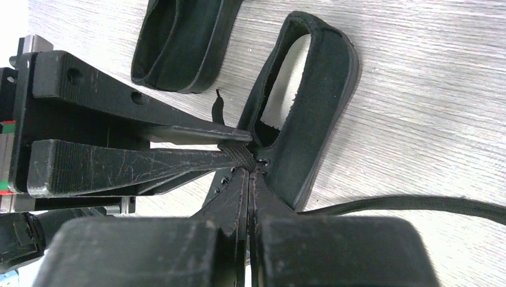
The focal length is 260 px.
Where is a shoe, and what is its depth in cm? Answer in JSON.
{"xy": [187, 25], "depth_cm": 23.3}
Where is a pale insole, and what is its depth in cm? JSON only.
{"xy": [283, 92], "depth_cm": 22.1}
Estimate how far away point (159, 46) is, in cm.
24.5
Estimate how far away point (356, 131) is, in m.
0.214
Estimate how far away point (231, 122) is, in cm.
27.8
